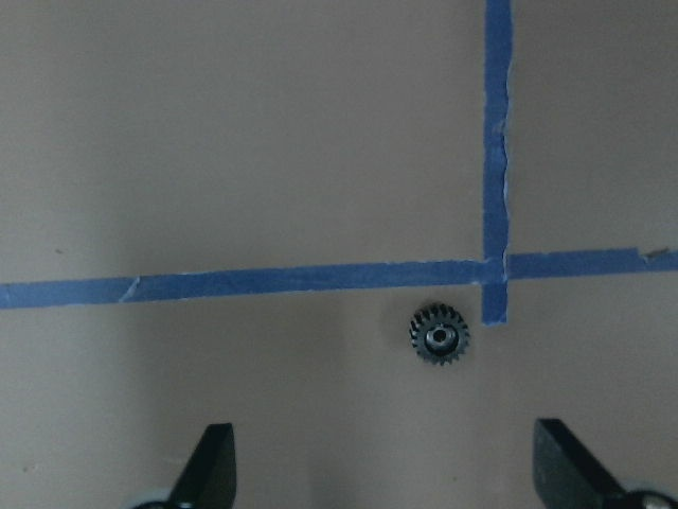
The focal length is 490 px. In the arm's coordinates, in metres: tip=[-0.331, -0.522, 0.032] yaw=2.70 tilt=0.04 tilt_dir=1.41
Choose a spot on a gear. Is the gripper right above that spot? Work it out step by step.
Gear: pixel (439, 331)
Where the gripper would land: (372, 386)
Error right in the picture ≈ 0.026 m
Error up in the picture ≈ 0.024 m
Picture right, in the arm's axes = (cos(yaw), sin(yaw)) = (cos(2.70), sin(2.70)) = (-0.904, 0.427)
Picture up, in the arm's axes = (-sin(yaw), cos(yaw)) = (-0.427, -0.904)
Move = error right * picture right + error up * picture up = 0.026 * (-0.904, 0.427) + 0.024 * (-0.427, -0.904) = (-0.034, -0.011) m
Target = tip + move = (-0.331, -0.522) + (-0.034, -0.011) = (-0.365, -0.533) m
Distance to move = sqrt((-0.034)^2 + (-0.011)^2) = 0.036 m
Lined up (within 0.02 m)? 0.036 >= 0.02, so no
